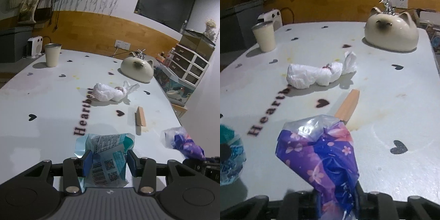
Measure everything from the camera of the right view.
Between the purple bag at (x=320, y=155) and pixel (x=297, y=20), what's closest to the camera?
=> the purple bag at (x=320, y=155)
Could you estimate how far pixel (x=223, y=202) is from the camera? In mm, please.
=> approx. 228 millimeters
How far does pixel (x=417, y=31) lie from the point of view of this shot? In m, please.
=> approx. 0.497 meters
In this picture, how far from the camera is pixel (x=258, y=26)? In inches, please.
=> approx. 23.0 inches
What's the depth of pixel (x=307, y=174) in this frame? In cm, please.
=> approx. 11.3 centimeters
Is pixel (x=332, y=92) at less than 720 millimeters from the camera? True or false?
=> true
